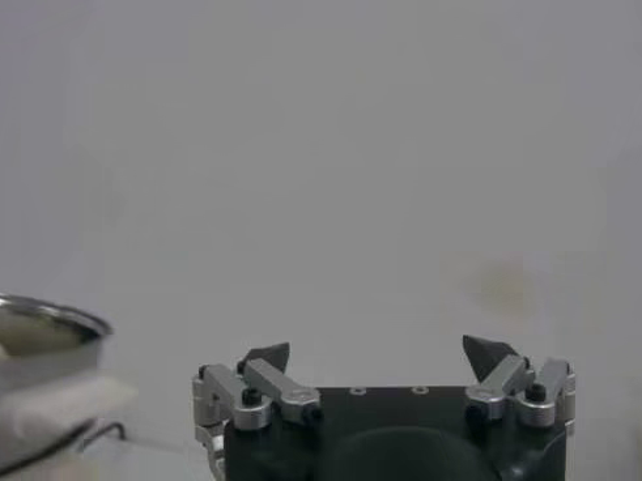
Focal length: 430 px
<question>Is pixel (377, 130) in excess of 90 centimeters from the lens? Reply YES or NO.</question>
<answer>NO</answer>
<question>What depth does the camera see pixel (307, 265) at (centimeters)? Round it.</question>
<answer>about 65 centimeters</answer>
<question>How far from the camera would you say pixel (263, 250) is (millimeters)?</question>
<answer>about 666 millimeters</answer>
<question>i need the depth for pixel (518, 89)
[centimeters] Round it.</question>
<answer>about 61 centimeters</answer>
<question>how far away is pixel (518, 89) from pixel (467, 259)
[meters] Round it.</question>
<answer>about 0.26 meters</answer>
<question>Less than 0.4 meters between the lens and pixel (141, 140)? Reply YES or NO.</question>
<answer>NO</answer>
